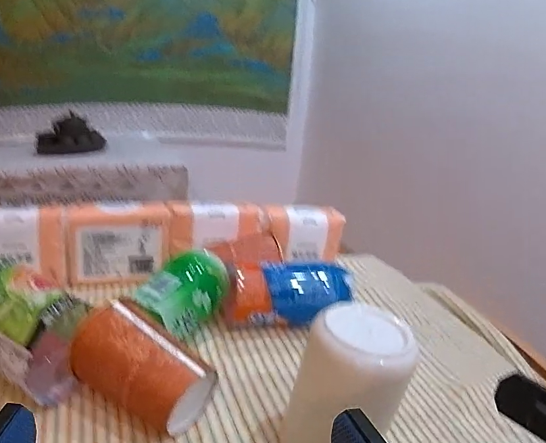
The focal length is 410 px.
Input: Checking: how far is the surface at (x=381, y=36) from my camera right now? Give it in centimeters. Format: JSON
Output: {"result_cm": 141.2}
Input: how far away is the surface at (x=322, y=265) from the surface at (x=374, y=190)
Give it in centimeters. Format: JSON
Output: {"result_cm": 118.4}
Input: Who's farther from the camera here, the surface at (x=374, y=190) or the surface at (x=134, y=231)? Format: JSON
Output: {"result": "surface at (x=374, y=190)"}
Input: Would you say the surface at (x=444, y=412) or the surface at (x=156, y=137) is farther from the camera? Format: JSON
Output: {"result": "surface at (x=156, y=137)"}
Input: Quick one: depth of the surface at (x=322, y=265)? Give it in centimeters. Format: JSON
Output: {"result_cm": 39.8}
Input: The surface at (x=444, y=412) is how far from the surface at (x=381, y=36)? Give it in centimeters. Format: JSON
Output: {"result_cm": 143.5}
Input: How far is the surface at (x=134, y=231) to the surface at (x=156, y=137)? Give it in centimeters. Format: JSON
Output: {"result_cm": 141.4}
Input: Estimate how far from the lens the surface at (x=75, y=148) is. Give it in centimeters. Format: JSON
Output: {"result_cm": 114.8}
